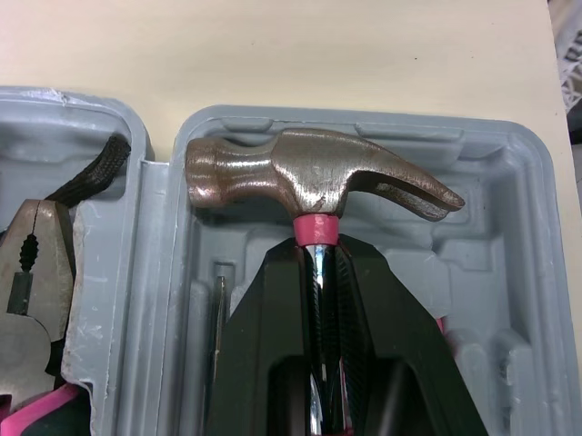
For this image, determine the depth of pixel (331, 154). In centimetres, please. Digits only.
9.4
Camera distance of pixel (348, 371) in centimetres? Digits only.
7.7
Is pixel (45, 207) or is pixel (456, 80) the farther one from the camera?
pixel (456, 80)
For pixel (208, 230) and pixel (314, 84), whose distance to the camera is larger?
pixel (314, 84)
Distance of pixel (474, 143) from camera < 4.6 centimetres?
No
